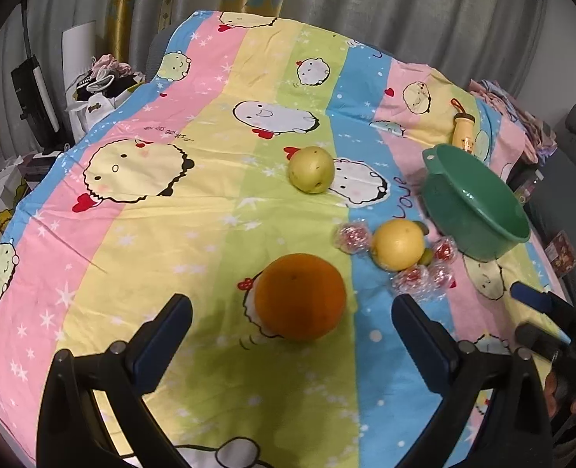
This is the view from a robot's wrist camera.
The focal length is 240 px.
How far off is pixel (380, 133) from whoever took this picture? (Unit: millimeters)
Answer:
480 mm
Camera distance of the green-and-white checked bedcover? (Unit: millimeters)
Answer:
This image doesn't seem to have a green-and-white checked bedcover in it.
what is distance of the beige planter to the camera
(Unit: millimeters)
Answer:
The camera can't see the beige planter from here.
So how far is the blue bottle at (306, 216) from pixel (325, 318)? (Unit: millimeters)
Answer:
I don't see the blue bottle anywhere in the frame.
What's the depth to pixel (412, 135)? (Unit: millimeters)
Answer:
538 mm
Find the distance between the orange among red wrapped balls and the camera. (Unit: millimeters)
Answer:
203 mm
